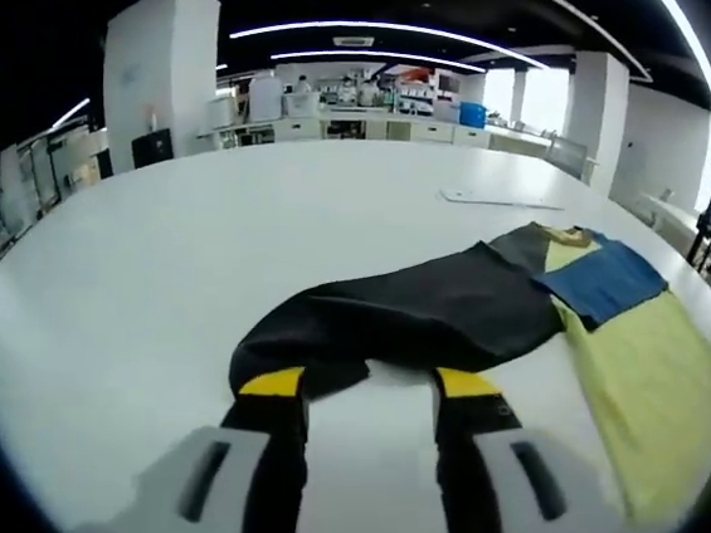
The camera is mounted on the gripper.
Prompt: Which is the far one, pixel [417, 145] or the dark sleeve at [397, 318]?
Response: pixel [417, 145]

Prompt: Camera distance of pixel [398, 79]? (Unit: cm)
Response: 486.6 centimetres

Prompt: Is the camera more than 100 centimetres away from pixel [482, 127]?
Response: yes

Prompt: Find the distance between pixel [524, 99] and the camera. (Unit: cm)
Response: 395.2 centimetres

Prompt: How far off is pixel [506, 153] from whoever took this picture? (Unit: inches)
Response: 35.3 inches

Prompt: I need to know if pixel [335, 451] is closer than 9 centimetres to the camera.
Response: no

